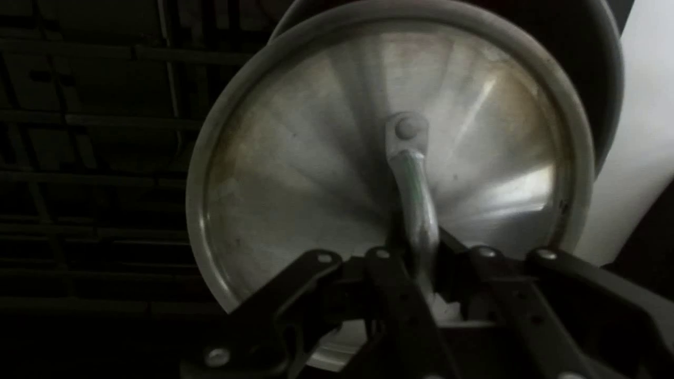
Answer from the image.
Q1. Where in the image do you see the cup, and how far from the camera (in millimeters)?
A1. No cup in view

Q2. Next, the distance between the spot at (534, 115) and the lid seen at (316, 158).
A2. 99 mm

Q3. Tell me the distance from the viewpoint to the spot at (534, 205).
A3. 182 mm

